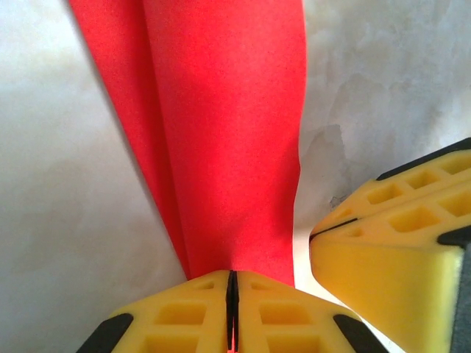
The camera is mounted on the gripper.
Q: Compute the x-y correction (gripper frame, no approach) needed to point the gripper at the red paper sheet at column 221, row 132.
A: 0.4 centimeters to the left and 4.6 centimeters up
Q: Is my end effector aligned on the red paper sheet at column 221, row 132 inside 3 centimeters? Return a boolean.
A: False
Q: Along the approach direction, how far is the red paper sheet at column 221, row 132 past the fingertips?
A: Approximately 1.7 centimeters
